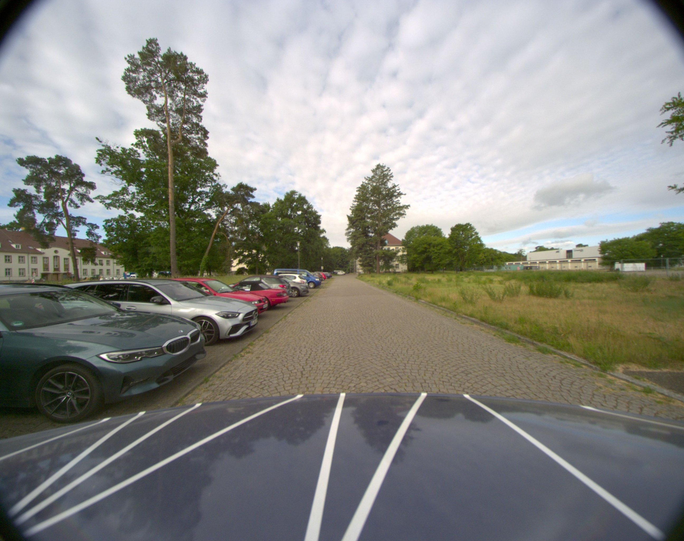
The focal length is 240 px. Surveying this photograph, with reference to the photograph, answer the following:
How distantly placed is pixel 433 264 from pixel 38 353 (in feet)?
231

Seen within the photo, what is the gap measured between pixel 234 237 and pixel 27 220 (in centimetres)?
2938

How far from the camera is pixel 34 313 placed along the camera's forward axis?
3.22 m

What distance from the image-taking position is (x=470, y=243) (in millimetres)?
51814

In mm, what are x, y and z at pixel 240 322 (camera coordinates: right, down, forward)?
(-2380, 1147, 5577)

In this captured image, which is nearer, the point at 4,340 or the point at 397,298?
the point at 4,340

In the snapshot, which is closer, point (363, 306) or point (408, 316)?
point (408, 316)

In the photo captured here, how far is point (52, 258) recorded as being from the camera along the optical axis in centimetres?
7957

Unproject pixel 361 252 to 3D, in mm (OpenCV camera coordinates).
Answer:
(5010, -5659, 64586)

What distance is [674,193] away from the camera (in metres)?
6.88

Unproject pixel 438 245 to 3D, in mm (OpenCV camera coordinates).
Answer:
(25390, -7361, 64391)

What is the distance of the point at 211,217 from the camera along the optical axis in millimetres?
51479

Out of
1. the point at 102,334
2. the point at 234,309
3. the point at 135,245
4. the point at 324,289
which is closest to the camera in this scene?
the point at 102,334

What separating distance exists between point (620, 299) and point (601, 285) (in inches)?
272

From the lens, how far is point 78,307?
3908mm

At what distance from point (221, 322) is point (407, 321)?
5.27m

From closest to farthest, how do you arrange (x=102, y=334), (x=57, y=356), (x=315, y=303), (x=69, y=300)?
(x=57, y=356) < (x=102, y=334) < (x=69, y=300) < (x=315, y=303)

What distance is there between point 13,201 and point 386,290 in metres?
55.1

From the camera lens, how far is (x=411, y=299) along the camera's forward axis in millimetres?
13464

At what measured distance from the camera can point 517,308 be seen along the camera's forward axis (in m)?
9.06

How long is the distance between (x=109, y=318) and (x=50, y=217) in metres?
57.6

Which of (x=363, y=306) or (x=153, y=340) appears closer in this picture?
(x=153, y=340)

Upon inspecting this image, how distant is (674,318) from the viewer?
247 inches
